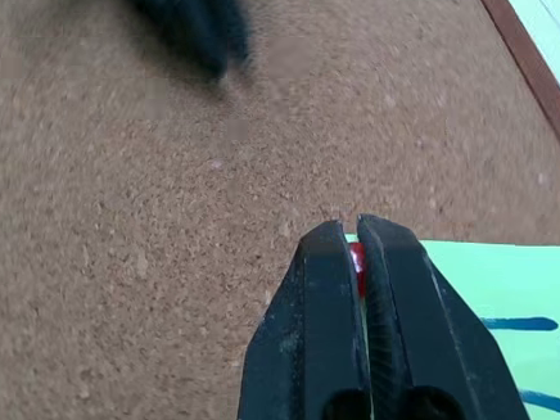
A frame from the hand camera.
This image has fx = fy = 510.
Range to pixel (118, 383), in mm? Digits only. 144
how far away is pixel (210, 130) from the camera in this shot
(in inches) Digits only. 7.7
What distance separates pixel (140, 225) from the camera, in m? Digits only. 0.170
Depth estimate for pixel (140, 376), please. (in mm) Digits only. 146
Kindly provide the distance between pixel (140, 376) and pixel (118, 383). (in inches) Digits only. 0.2
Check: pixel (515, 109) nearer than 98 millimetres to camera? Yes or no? no
